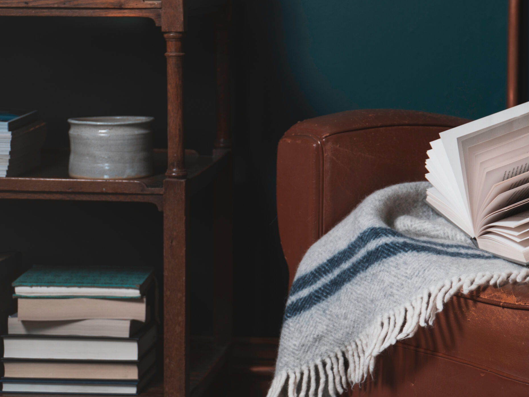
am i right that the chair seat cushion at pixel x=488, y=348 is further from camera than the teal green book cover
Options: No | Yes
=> No
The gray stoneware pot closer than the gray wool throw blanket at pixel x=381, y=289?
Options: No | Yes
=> No
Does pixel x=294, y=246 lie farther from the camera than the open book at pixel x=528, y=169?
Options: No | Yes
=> Yes
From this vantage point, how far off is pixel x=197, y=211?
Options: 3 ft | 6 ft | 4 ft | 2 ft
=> 6 ft
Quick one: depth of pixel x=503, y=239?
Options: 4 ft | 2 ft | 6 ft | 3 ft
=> 4 ft
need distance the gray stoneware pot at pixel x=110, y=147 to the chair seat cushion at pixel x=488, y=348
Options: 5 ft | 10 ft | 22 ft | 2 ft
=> 2 ft
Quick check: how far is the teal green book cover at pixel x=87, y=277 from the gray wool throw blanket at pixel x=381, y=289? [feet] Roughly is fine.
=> 2 ft
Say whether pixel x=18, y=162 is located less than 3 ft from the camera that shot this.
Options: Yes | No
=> No
